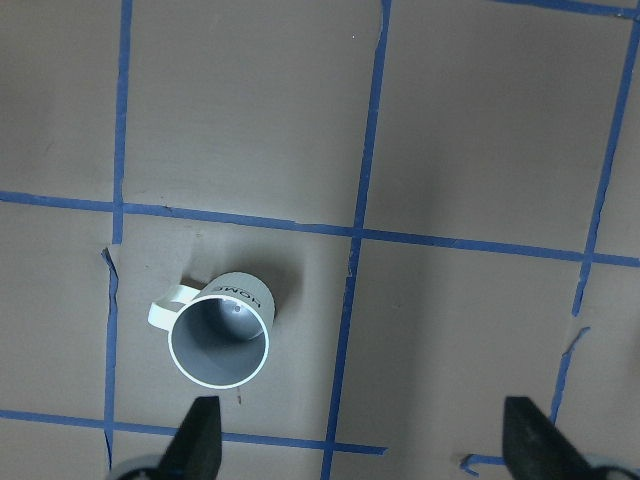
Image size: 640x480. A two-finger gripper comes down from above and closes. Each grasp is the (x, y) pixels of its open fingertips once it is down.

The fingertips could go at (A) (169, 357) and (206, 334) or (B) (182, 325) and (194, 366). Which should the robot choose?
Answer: A

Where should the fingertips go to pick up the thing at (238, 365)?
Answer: [[241, 336], [290, 350]]

